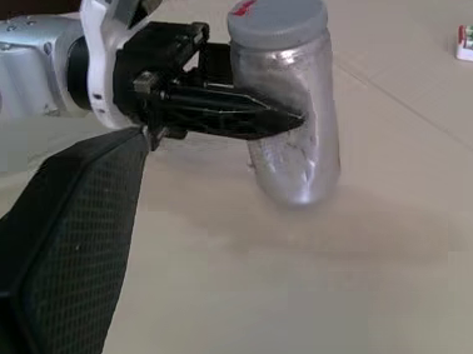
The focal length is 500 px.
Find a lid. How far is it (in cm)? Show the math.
Pixel: (275, 20)
Edges: (228, 20), (327, 20)
Size in the image = 327 − 228 = 99 px
True size ≈ 5.1 cm
Depth = focal length × true size / size in the image = 500 × 5.1 / 99 = 25.8 cm
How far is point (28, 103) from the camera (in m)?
0.286
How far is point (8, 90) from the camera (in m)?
0.276
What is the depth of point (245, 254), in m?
0.303
